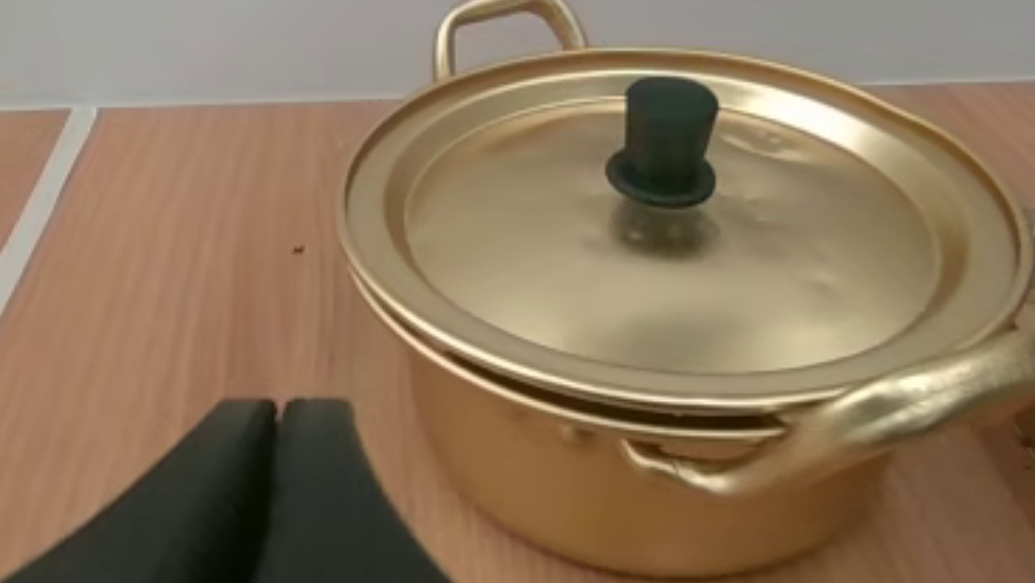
Question: From the camera, how far is the gold lid?
Answer: The z-distance from the camera to the gold lid is 26.3 cm.

Question: Estimate the camera's range to the black knob.
Answer: The picture puts the black knob at a depth of 27.3 cm.

Question: Find the true width of the gold pot.
Answer: The estimated width of the gold pot is 15.5 cm.

